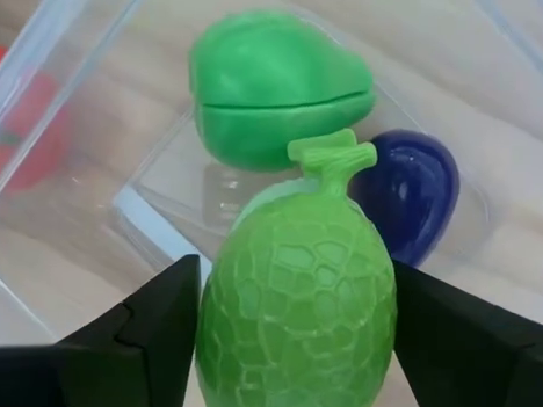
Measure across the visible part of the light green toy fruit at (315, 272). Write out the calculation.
Real size ≈ 4.2 cm
Edges: (212, 272), (392, 272)
Size in pixels = 392 − 212 = 180 px
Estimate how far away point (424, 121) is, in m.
0.151
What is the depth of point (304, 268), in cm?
8.0
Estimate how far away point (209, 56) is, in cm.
11.3
